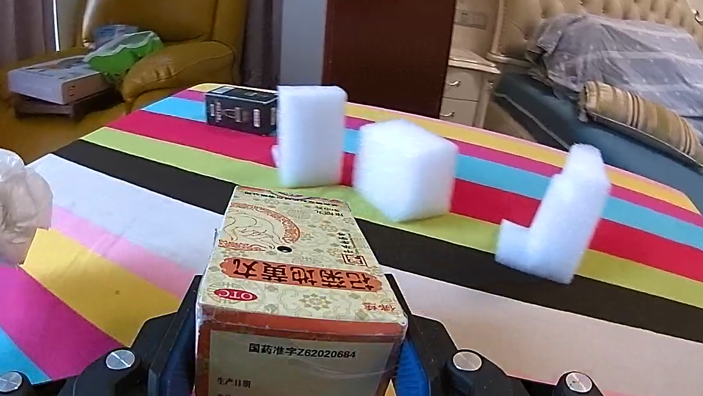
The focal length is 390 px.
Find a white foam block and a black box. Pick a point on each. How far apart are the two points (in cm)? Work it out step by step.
White foam block: at (403, 170), depth ≈ 26.6 cm
Black box: at (234, 107), depth ≈ 42.5 cm
Difference in the image plane ≈ 16.3 cm
Depth difference = 42.5 − 26.6 = 15.9 cm
Total distance = √(difference in the image plane² + depth difference²) = √(16.3² + 15.9²) = 22.8 cm
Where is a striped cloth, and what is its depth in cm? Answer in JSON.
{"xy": [107, 264], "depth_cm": 23.6}
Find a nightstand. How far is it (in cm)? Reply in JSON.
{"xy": [470, 81], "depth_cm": 153.0}
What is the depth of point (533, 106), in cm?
135.2
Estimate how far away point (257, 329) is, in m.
0.081
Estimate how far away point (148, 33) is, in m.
1.373
